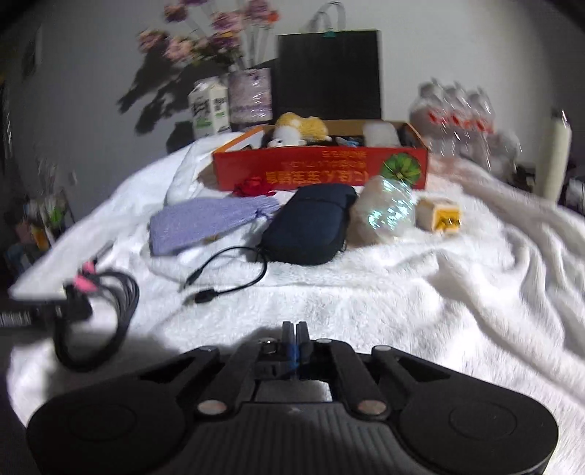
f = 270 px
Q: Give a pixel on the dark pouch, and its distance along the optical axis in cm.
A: (310, 223), 23 cm
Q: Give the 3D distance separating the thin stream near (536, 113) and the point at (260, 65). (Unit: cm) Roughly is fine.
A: I can't tell, because I don't see any thin stream.
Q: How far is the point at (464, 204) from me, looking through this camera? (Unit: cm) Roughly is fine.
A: 31 cm
